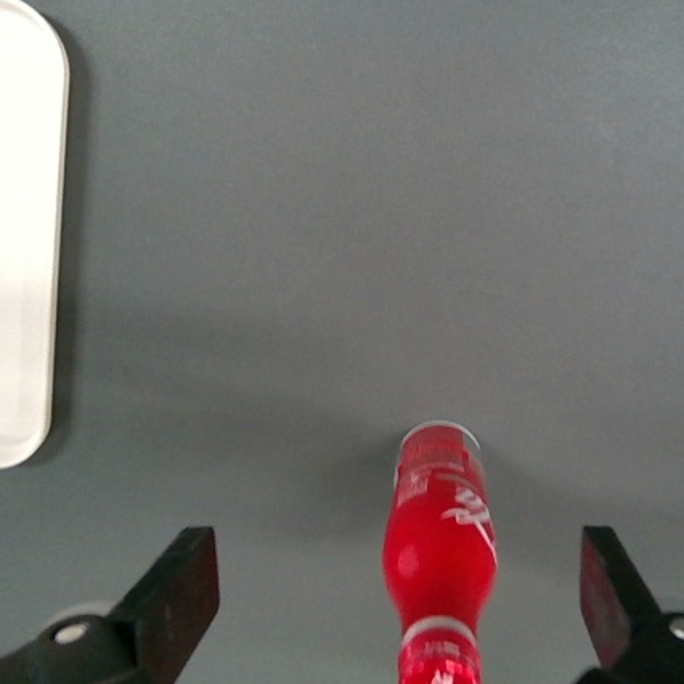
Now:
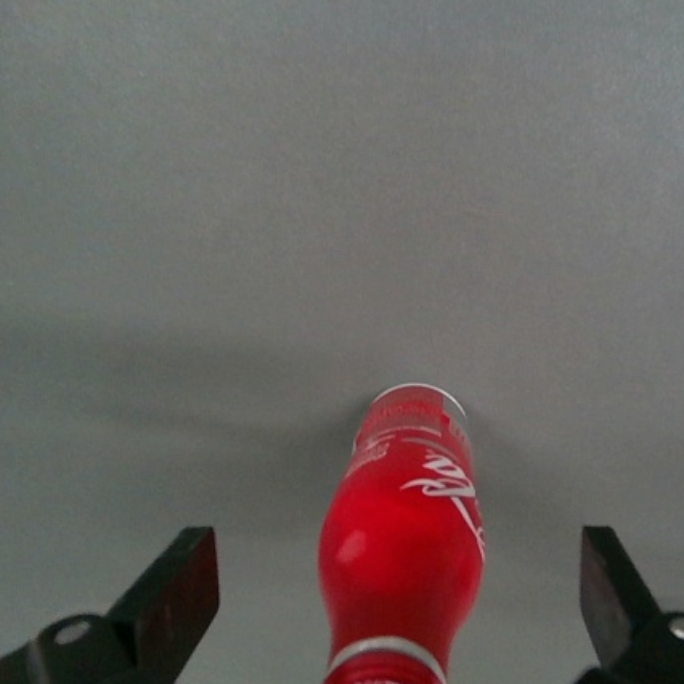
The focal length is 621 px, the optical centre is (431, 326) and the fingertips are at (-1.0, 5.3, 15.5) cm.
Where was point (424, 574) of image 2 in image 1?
[458, 576]
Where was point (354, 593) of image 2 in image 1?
[412, 590]
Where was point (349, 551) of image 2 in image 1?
[405, 563]
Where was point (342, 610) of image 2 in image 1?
[406, 602]
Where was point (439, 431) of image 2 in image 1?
[462, 466]
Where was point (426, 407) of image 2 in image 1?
[450, 445]
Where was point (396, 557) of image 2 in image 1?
[439, 566]
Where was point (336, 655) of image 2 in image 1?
[406, 631]
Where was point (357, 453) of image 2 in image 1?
[402, 482]
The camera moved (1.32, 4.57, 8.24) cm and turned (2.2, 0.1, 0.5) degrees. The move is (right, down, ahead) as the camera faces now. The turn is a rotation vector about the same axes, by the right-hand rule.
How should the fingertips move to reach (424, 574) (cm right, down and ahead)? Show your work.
In image 1: (458, 576)
Lens distortion: small
With the camera's turn undone = (458, 576) rotated by (-2.2, -0.1, -0.5) degrees = (460, 604)
Shift in x = 460 - 424 = 36 px
Pixels from centre = 460 - 431 = 29 px
Depth = (focal length · move right - pixels from centre · move ahead) / shift = (621 · 1.32 - 29 · 8.24) / 36 = (819.72 - 238.96) / 36 = 580.76 / 36 = 16.1 cm
Right of the camera = (x - centre x) · depth / focal length = (424 - 431) · 16.1 / 621 = -0.2 cm
Down from the camera = (y - centre y) · depth / focal length = (574 - 326) · 16.1 / 621 = 6.4 cm
Offset = (right, down, depth) - fingertips = (-0.2, 6.4, 16.1) - (-1.0, 5.3, 15.5) = (0.8, 1.1, 0.6) cm
Between the fingers? maybe
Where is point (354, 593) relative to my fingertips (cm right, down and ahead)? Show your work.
In image 1: (412, 590)
Lens distortion: small
With the camera's turn undone = (412, 590) rotated by (-2.2, -0.1, -0.5) degrees = (413, 619)
Shift in x = 413 - 354 = 59 px
Pixels from centre = 413 - 431 = -18 px
Depth = (focal length · move right - pixels from centre · move ahead) / shift = (621 · 1.32 - (-18) · 8.24) / 59 = (819.72 - (-148.32)) / 59 = 968.04 / 59 = 16.4 cm
Right of the camera = (x - centre x) · depth / focal length = (354 - 431) · 16.4 / 621 = -2.0 cm
Down from the camera = (y - centre y) · depth / focal length = (593 - 326) · 16.4 / 621 = 7.1 cm
Offset = (right, down, depth) - fingertips = (-2.0, 7.1, 16.4) - (-1.0, 5.3, 15.5) = (-1.0, 1.8, 0.9) cm
Between the fingers? no
